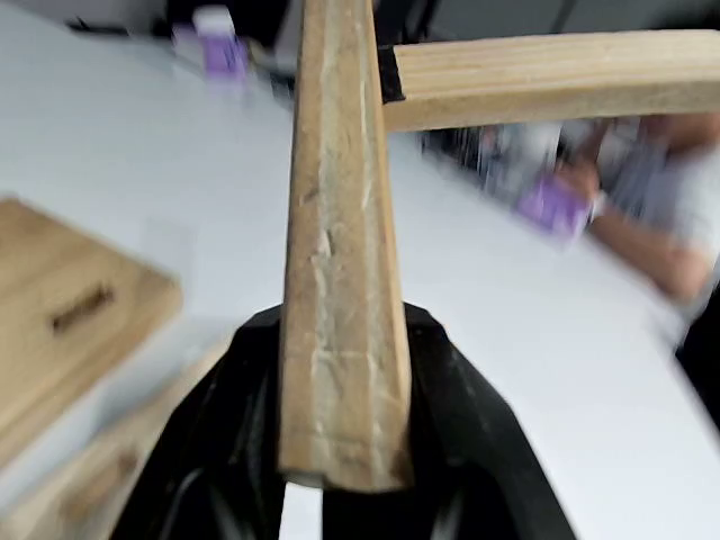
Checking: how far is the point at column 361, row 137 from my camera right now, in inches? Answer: 3.2 in
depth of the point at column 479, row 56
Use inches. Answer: 4.3 in
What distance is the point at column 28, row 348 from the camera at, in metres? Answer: 0.155 m
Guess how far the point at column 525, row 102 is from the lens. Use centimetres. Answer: 10.9 cm
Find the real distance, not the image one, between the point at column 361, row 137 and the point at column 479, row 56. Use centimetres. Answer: 6.2 cm
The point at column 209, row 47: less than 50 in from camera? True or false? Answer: True
